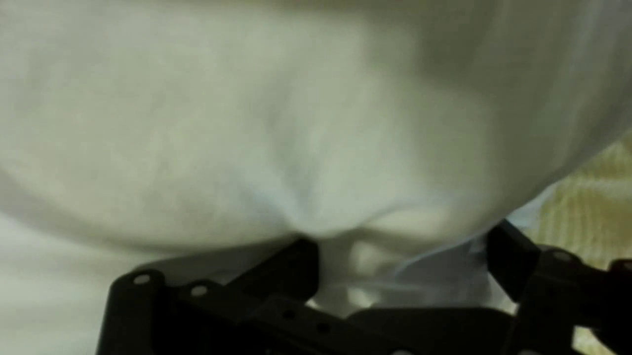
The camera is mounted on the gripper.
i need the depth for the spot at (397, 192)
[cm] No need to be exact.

about 12 cm

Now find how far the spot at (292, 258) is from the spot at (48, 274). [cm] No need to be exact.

about 8 cm

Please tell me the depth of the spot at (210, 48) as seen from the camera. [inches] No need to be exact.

about 4 in

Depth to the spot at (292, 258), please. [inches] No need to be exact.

about 5 in

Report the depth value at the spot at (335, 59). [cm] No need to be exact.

about 11 cm

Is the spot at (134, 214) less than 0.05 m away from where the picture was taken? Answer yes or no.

no

